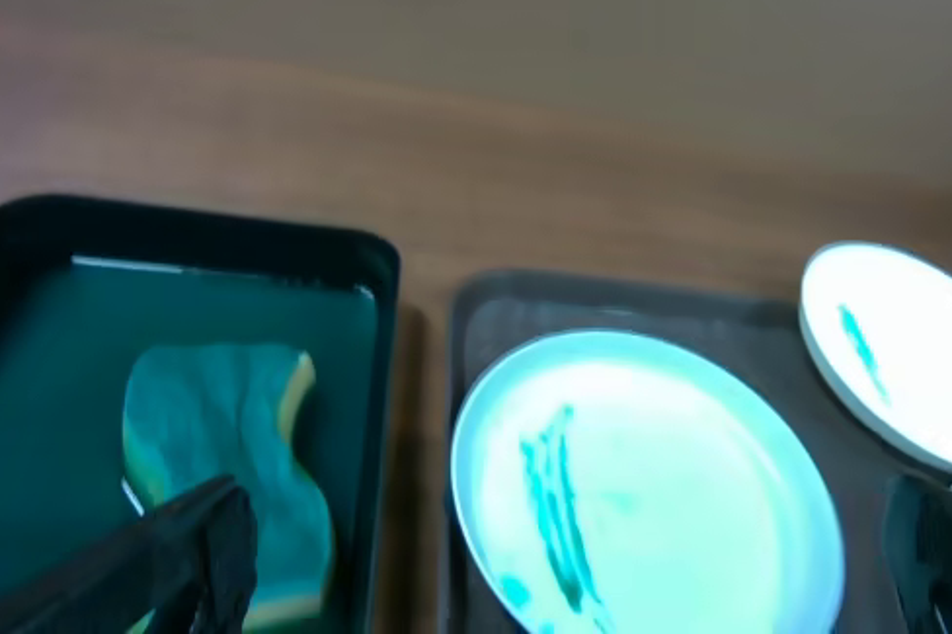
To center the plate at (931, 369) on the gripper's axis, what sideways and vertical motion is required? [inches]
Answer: 10.0 inches right; 7.0 inches down
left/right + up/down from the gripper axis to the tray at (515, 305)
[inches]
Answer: 1.3 inches left; 4.4 inches down
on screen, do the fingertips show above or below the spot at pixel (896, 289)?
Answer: Below
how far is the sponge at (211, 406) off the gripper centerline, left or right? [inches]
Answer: 5.6 inches left
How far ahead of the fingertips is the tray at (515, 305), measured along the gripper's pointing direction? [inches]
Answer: Around 10.8 inches
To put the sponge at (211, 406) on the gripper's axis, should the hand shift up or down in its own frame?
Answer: Down
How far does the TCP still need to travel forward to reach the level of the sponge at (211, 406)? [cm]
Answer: Around 13.3 centimeters
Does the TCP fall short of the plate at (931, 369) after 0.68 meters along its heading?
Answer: Nope
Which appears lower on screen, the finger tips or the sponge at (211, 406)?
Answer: The finger tips
